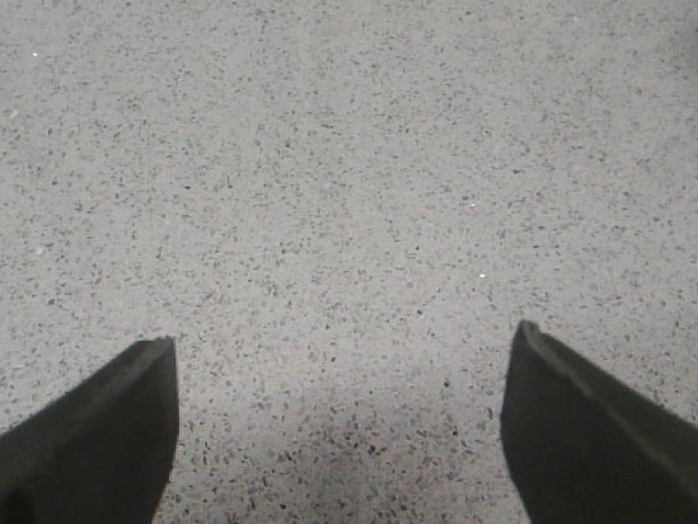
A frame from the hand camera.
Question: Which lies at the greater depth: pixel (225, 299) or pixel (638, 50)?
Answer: pixel (638, 50)

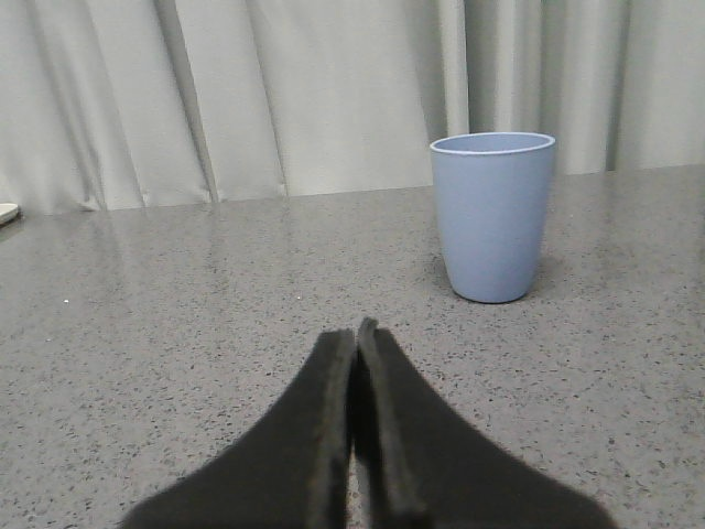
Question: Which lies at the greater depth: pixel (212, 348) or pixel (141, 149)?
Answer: pixel (141, 149)

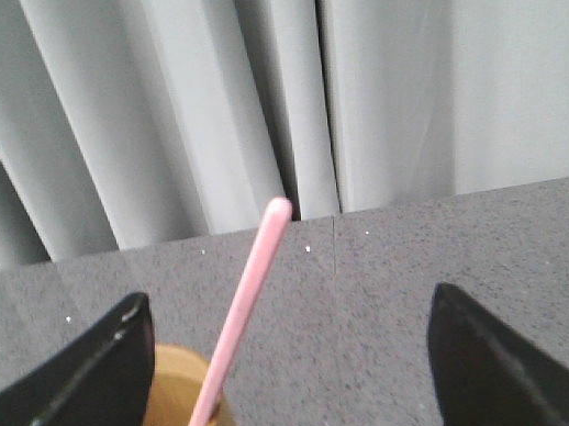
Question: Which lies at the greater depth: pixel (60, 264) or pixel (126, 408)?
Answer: pixel (60, 264)

